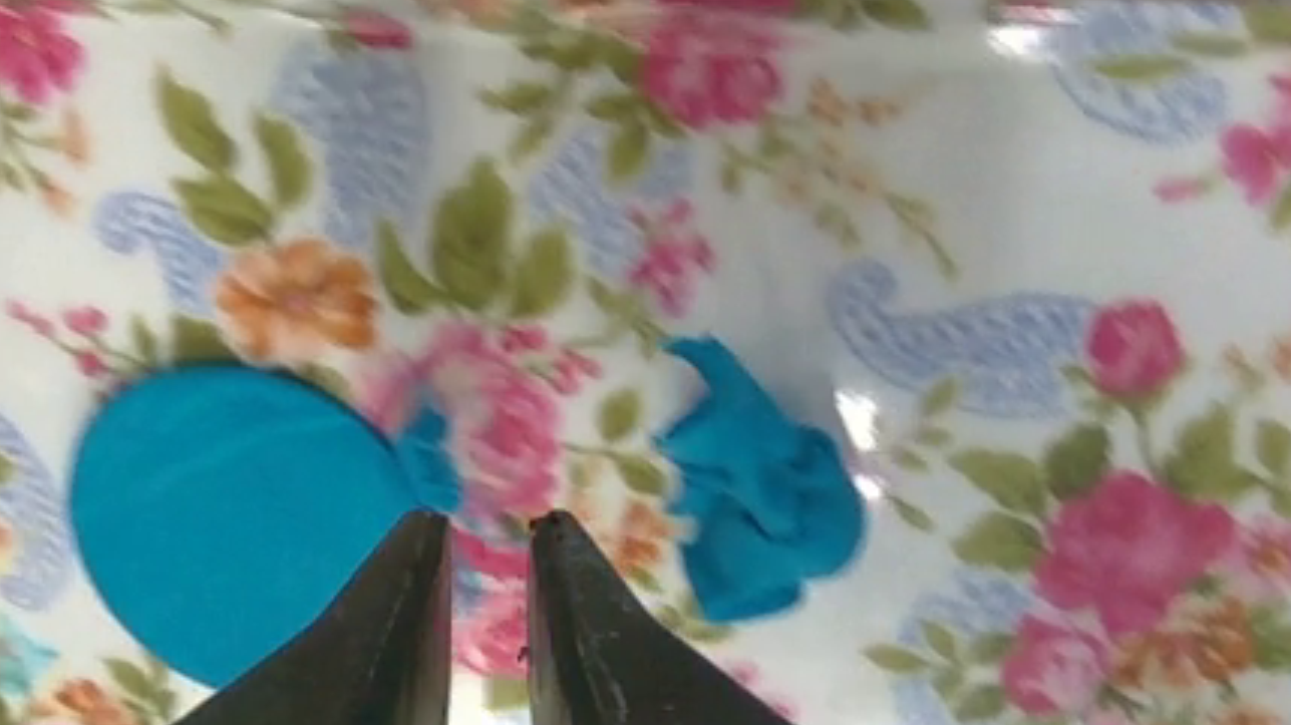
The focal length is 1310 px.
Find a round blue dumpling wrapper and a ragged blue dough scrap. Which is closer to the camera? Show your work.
Round blue dumpling wrapper: at (245, 494), depth ≈ 20.5 cm
Ragged blue dough scrap: at (768, 500), depth ≈ 17.2 cm
Comparison: 17.2 < 20.5
Closer: ragged blue dough scrap
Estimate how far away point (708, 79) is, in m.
0.168
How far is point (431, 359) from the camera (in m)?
0.192
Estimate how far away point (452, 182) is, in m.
0.181
